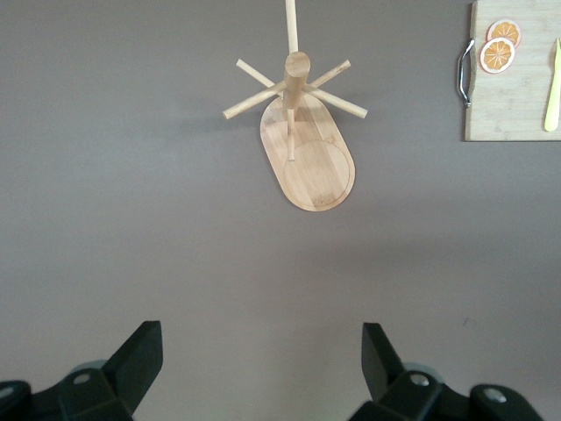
distance camera the surface at 381,307
65.9 cm or so.

depth of the surface at 110,213
The depth is 62.5 cm.

From the camera, how far is the surface at 183,155?
I'd say 61.5 cm.

Please report the distance between the lens and the surface at 497,205.
I'd estimate 63.9 cm.

How far from the camera would you say the surface at 32,57 is?
Roughly 58.8 cm.

the depth at the surface at 441,202?
Around 63.6 cm.

Based on this photo, what's the distance between the surface at 441,202 and the surface at 32,57?
Just about 77.6 cm.

